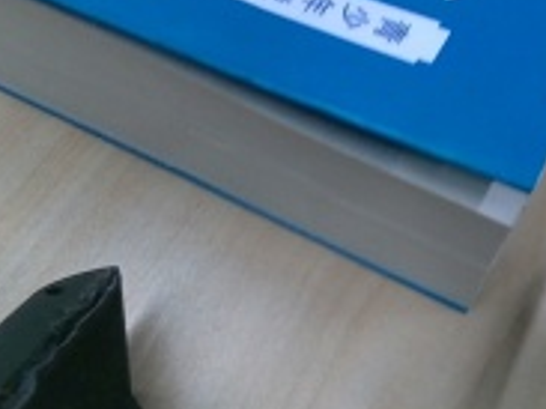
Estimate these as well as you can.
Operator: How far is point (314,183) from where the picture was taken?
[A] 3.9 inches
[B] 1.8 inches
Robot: A
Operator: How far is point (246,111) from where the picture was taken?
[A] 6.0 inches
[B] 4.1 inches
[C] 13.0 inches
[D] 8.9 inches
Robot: B
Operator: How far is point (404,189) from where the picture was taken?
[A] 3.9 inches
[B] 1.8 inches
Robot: A
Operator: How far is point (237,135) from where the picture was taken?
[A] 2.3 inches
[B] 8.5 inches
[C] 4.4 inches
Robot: C
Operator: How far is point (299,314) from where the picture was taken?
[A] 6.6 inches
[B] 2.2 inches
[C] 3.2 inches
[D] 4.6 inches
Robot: D
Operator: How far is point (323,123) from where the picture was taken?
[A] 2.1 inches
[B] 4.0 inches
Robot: B
